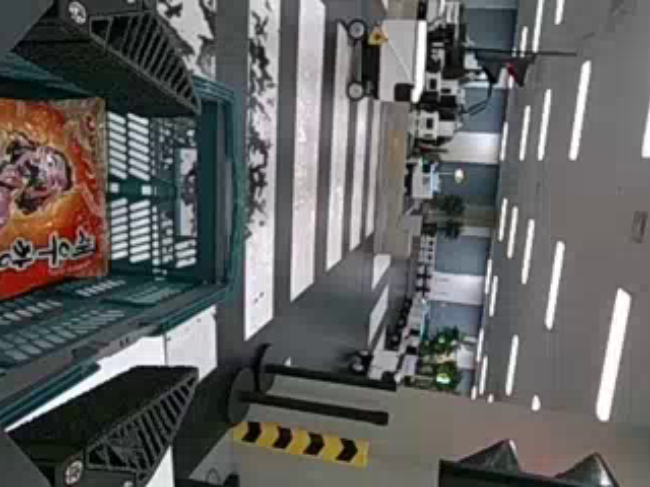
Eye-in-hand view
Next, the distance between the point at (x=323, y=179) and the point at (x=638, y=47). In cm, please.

320 centimetres

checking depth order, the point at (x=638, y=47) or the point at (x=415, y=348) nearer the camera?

the point at (x=638, y=47)

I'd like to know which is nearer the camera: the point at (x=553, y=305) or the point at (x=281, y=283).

the point at (x=281, y=283)

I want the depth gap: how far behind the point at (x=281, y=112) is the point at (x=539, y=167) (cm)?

503 centimetres

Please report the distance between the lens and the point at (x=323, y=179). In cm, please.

385 centimetres

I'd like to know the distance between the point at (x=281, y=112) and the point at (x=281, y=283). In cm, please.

114 centimetres

